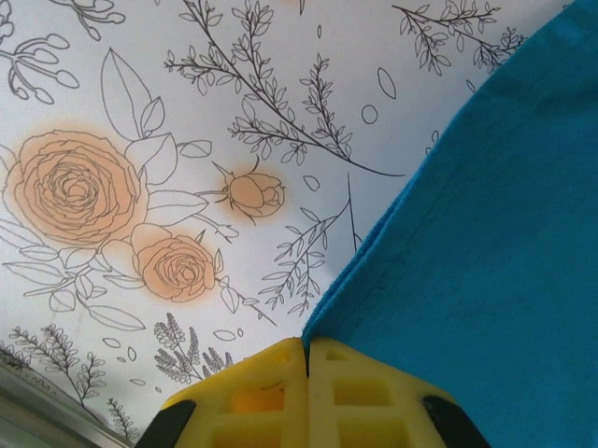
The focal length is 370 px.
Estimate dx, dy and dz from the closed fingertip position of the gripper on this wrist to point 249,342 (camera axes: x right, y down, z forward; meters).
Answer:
(-0.024, 0.014, 0.054)

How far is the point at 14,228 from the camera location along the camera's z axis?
11.6 centimetres

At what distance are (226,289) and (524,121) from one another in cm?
12.6

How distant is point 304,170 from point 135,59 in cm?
6.1

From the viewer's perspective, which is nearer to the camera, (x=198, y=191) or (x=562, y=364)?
(x=198, y=191)

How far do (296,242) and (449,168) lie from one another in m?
0.06

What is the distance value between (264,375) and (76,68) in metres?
0.10

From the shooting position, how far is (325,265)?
14.2 cm

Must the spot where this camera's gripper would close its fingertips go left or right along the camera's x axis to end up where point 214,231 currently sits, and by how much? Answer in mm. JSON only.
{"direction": "left", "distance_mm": 33}

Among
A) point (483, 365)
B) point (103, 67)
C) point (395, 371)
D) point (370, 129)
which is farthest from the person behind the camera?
point (483, 365)

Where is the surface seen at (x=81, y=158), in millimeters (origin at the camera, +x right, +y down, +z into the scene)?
(-68, -21, 112)

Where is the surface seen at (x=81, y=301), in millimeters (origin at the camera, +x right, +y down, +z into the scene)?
(-79, 27, 129)

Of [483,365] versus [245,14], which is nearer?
[245,14]

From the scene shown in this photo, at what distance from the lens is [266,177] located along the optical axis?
0.12 metres

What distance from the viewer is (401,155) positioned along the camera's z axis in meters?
0.13

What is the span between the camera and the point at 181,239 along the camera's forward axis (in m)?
0.13

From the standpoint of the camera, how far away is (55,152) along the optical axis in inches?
4.33

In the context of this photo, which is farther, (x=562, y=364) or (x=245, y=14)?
(x=562, y=364)

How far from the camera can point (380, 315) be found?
0.459 ft

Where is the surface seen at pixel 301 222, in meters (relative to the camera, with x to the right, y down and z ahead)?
(0.000, -0.001, 0.133)

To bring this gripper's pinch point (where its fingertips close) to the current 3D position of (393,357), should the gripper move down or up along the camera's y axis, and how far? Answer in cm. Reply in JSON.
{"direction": "down", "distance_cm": 2.0}

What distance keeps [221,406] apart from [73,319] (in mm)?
97

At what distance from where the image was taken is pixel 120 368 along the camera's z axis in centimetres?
14.2

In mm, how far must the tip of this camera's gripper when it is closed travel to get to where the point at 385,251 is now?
54

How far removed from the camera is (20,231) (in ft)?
0.38

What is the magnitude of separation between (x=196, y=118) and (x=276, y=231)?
1.84 inches

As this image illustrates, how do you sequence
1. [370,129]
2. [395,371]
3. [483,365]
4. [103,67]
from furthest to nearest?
[483,365] → [370,129] → [103,67] → [395,371]
